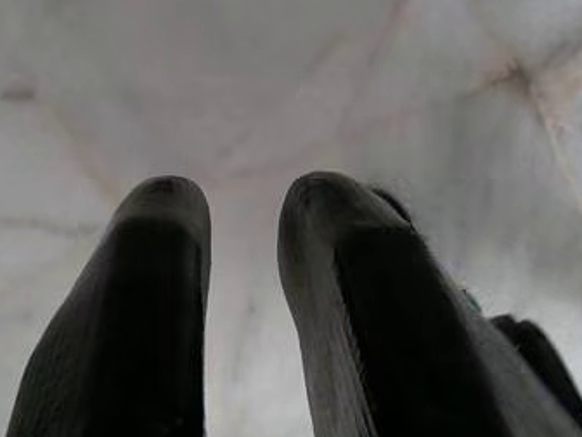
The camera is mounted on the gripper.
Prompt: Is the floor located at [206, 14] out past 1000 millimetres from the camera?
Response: Nope.

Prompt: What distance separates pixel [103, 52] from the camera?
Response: 66.0 centimetres.

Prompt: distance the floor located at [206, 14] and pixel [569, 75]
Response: 33.5 centimetres.

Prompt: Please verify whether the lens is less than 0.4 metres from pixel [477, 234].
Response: Nope.

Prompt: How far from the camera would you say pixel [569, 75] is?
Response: 66.4 centimetres.

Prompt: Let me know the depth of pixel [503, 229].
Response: 67.8 centimetres.

